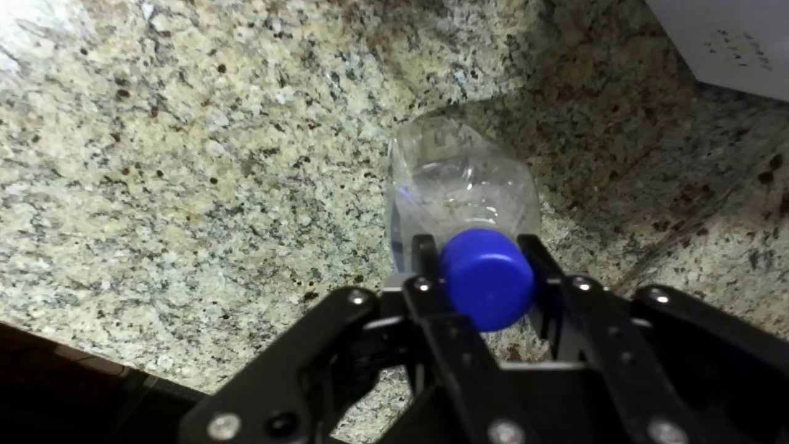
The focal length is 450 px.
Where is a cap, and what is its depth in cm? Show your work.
Location: (489, 277)
Endpoints: (455, 235), (518, 319)
Span in pixels = sqrt((518 - 455)**2 + (319 - 235)**2) = 105 px
Physical span ~ 3.4 cm
Distance from the camera = focal length * physical span / span in pixels = 450 * 3.4 / 105 = 14.6 cm
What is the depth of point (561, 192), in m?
0.382
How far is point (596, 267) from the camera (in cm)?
36.2
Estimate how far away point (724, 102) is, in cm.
35.2
